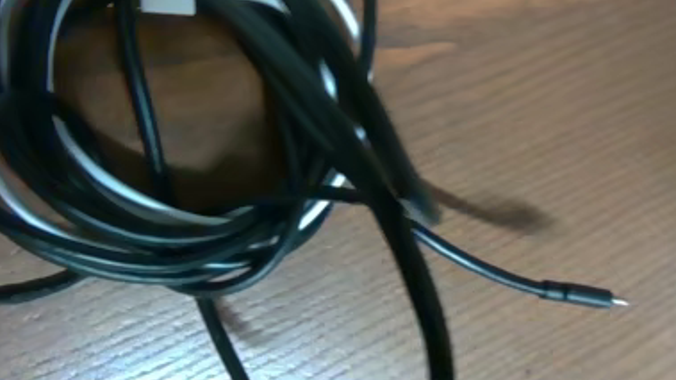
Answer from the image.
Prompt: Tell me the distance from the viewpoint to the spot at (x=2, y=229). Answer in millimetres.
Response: 152

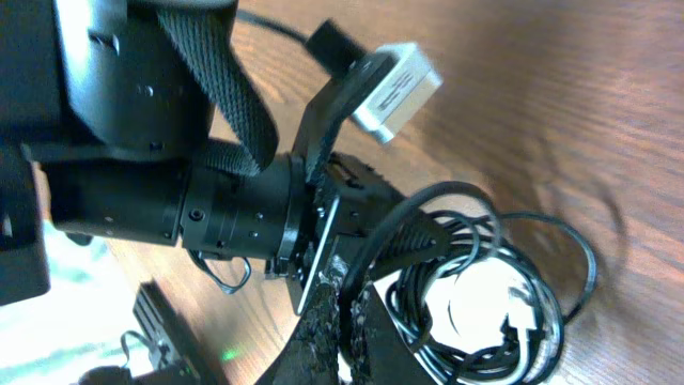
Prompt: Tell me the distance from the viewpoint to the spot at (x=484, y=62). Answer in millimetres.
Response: 297

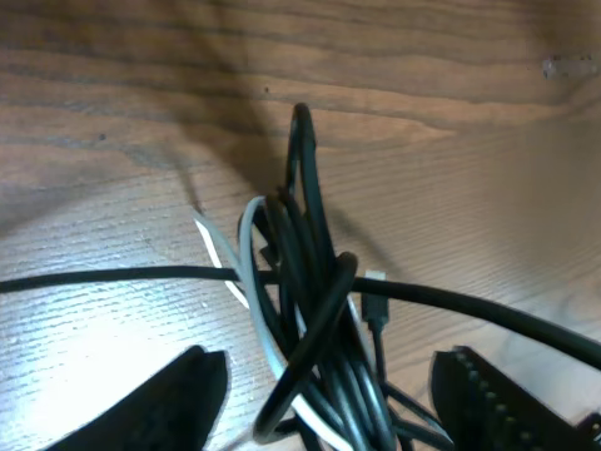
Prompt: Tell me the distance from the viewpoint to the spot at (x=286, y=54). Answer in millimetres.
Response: 211

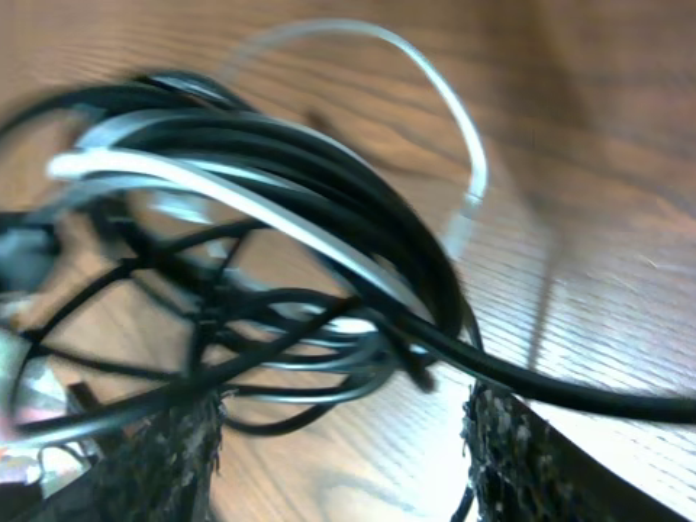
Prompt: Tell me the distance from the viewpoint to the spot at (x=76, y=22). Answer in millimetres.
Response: 593

